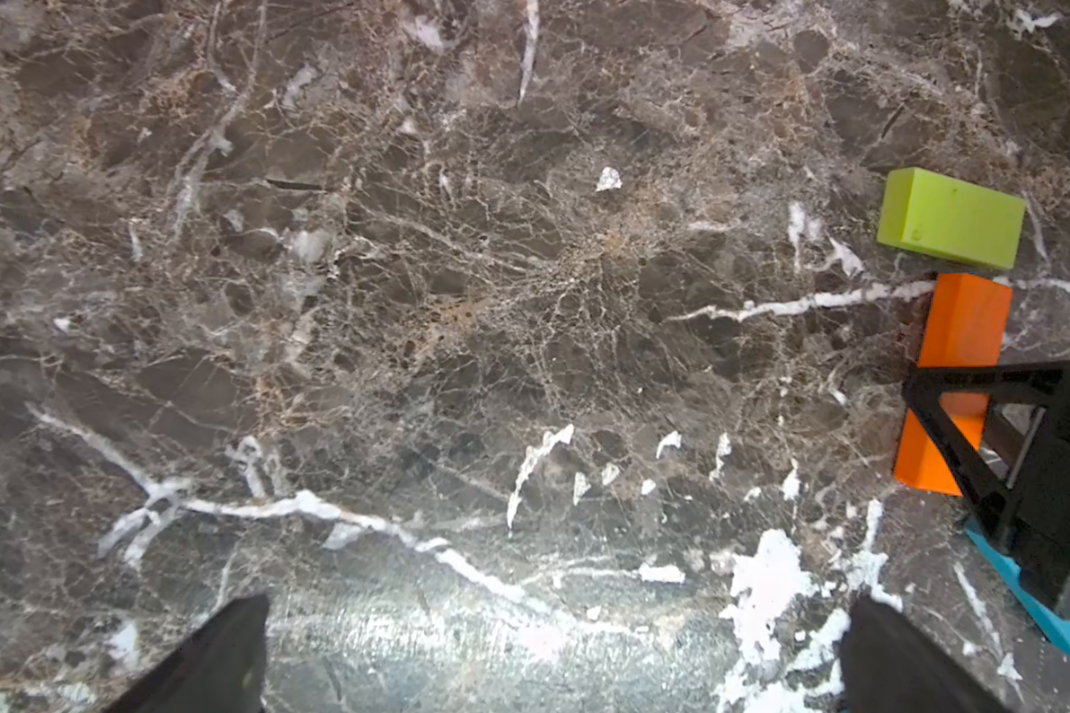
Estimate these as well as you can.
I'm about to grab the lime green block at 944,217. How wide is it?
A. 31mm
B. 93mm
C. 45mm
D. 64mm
A
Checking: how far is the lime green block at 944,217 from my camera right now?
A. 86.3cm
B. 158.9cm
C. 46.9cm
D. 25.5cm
D
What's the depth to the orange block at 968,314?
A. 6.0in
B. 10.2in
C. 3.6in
B
